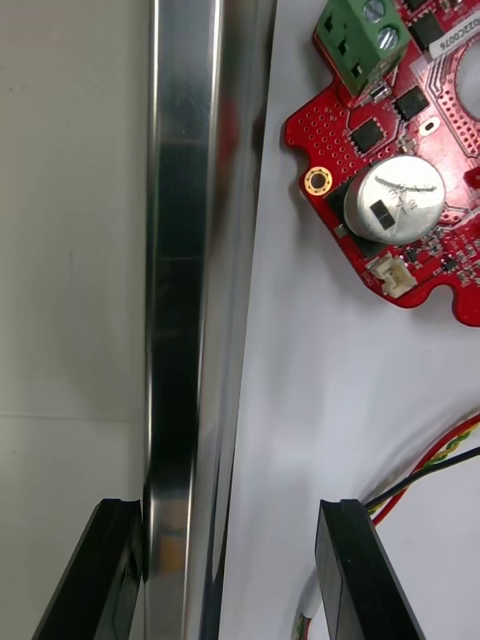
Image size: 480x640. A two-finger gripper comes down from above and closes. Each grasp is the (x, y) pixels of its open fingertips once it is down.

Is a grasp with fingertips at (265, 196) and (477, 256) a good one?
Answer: Yes

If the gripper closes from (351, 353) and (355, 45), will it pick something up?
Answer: No

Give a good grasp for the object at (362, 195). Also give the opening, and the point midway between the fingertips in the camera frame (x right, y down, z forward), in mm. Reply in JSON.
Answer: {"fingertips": [[362, 114], [396, 295]], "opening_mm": 38, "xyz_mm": [31, -24, 83]}

